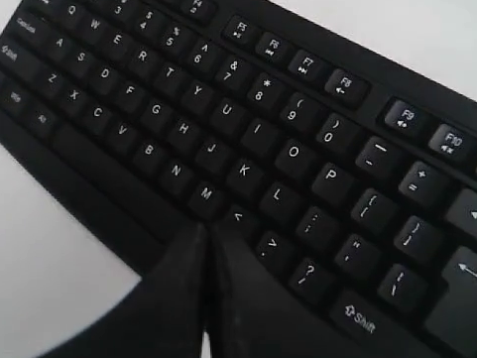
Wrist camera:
Across and up/down, how far is the keyboard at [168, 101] from where the TCP is pointing?
Answer: left by 0.017 m and up by 0.008 m
Tell me how much farther the gripper must advance to line up with the keyboard.
Answer: about 0.139 m
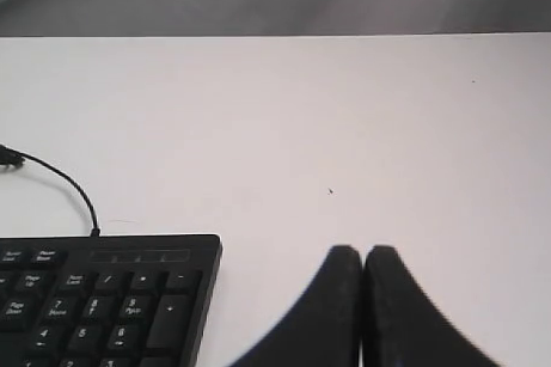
Across and up/down, how far is the keyboard at [89, 324] from where the TCP is pointing?
Answer: left by 0.136 m and down by 0.115 m
Tell me how much farther the gripper must advance to line up with the keyboard at [89, 324].
Answer: about 0.156 m
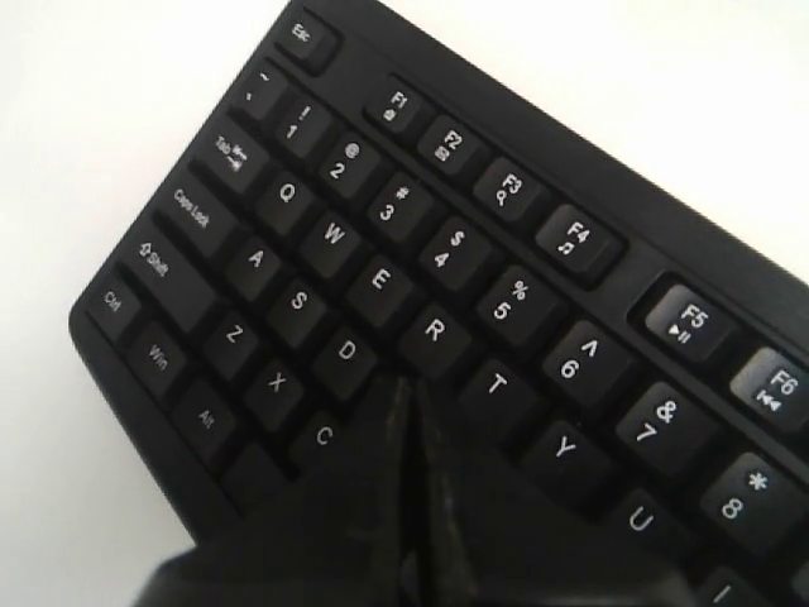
Across and up/down, how far is the keyboard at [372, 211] from where the TCP is pointing?
Answer: left by 0.009 m and up by 0.034 m
Tell me how much farther the gripper must advance to line up with the keyboard.
Answer: about 0.054 m
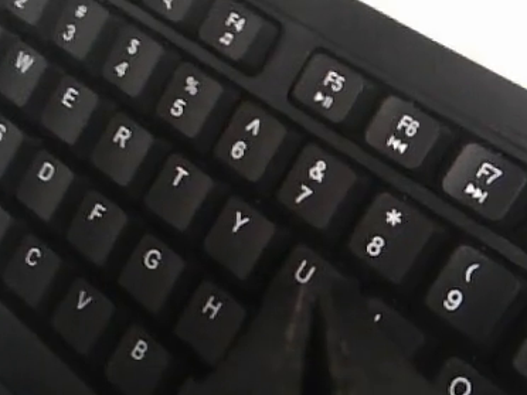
Across and up/down, how far is the keyboard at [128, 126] from where the TCP is pointing?
Answer: left by 0.044 m and up by 0.025 m
Tell me how much farther the gripper must advance to line up with the keyboard.
Answer: about 0.062 m
